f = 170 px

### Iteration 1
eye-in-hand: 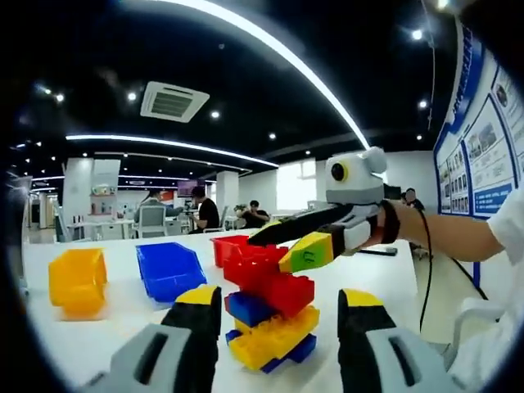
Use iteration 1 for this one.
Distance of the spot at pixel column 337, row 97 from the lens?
2.04m


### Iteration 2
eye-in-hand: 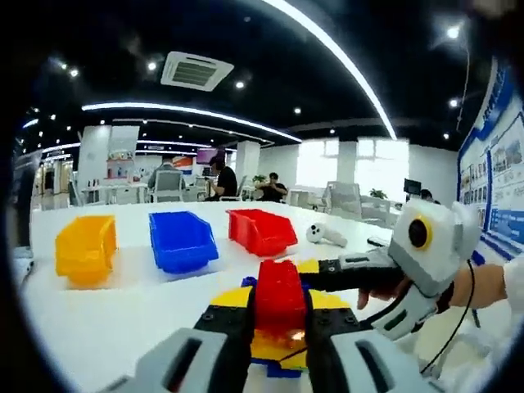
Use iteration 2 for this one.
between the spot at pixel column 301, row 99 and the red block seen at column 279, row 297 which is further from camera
The spot at pixel column 301, row 99


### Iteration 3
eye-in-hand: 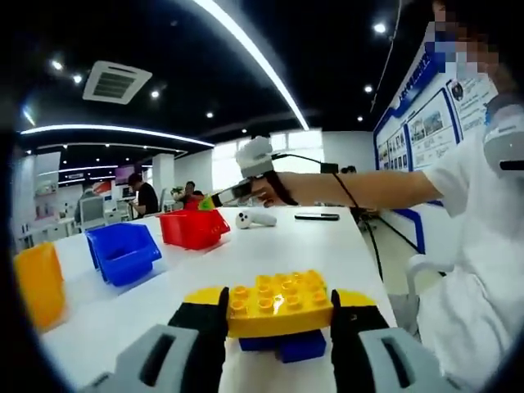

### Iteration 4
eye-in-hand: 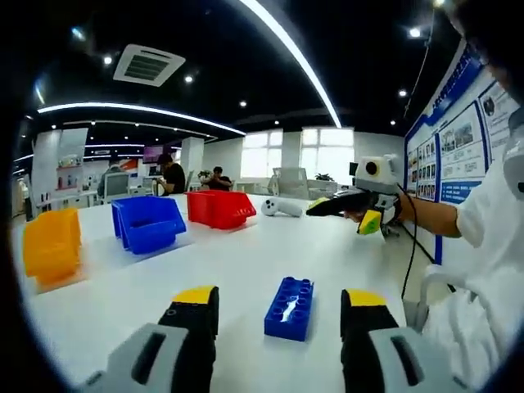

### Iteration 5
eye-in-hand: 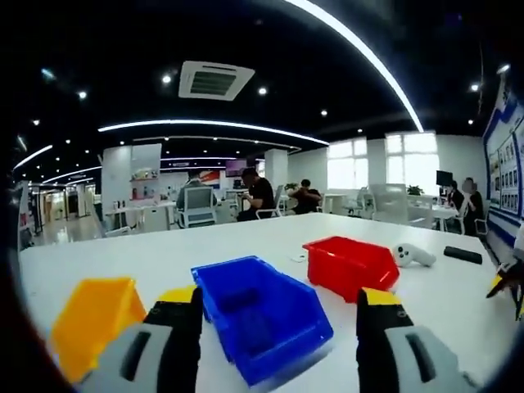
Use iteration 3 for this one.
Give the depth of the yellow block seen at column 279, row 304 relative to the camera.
0.09m


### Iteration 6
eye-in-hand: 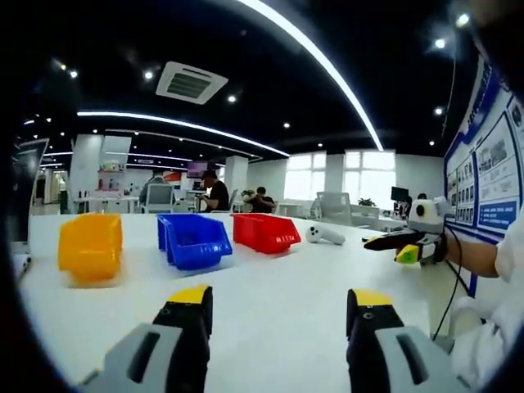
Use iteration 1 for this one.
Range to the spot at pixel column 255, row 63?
1.62m

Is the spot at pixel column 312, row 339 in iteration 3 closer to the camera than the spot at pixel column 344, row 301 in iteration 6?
Yes

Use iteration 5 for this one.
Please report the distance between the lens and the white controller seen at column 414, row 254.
0.32m

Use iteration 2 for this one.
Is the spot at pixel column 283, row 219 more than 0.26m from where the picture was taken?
Yes

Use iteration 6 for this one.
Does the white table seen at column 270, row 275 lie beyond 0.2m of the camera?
Yes

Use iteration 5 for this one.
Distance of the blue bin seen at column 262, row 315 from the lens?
0.23m

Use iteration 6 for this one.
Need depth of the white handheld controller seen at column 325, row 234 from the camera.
0.54m

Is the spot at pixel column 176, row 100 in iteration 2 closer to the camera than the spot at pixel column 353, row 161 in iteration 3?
Yes

